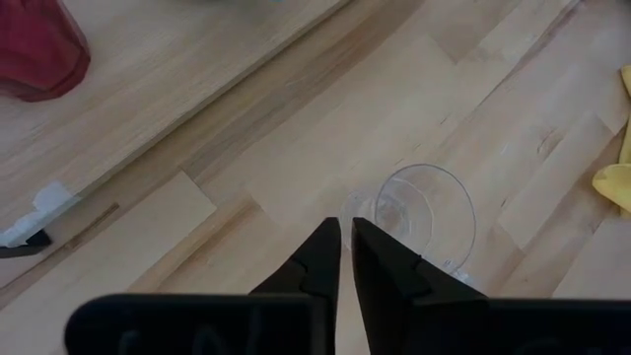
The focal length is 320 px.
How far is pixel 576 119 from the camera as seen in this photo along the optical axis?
1.172 feet

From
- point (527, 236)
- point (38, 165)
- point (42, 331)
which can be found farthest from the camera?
point (527, 236)

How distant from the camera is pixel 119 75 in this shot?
0.691ft

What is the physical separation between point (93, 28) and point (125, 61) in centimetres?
3.0

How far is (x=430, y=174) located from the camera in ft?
0.997

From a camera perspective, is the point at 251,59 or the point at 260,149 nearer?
the point at 251,59

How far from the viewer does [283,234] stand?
265mm

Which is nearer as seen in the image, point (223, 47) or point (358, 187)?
point (223, 47)

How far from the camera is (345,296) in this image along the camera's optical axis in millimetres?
269

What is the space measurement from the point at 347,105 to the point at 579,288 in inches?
11.91

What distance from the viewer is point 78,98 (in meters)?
0.203

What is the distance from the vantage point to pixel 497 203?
12.44 inches

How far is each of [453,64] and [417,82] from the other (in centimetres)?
4.9

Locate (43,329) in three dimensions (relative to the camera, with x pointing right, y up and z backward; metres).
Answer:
(-0.189, -0.103, -0.218)

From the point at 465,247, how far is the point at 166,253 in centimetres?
26.3

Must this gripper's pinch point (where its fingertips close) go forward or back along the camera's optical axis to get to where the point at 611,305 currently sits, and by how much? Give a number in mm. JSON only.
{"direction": "back", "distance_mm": 75}

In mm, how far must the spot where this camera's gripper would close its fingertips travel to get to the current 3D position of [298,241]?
162

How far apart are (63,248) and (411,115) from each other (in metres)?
0.306

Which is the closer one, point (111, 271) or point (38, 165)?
point (38, 165)

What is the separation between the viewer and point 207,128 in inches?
10.33

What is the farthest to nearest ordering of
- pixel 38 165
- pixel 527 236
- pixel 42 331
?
pixel 527 236, pixel 42 331, pixel 38 165

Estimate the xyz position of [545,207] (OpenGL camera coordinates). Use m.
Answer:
(0.237, -0.028, -0.329)

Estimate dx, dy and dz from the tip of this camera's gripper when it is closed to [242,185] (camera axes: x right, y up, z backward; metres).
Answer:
(-0.072, 0.015, -0.153)

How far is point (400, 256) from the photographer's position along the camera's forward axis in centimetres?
7.5

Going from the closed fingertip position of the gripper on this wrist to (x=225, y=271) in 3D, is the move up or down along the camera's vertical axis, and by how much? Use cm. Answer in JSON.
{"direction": "down", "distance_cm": 5.2}

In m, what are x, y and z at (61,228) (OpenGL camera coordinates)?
(-0.186, -0.034, -0.229)

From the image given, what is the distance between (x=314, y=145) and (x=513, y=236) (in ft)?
0.715
